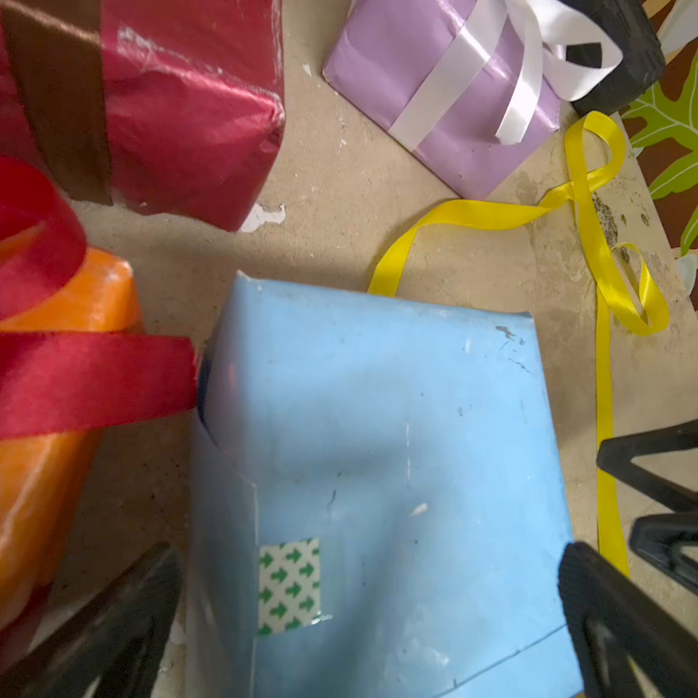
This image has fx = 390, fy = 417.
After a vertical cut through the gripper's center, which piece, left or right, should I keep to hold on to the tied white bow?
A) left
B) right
B)
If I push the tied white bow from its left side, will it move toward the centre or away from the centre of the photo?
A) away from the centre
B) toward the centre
A)
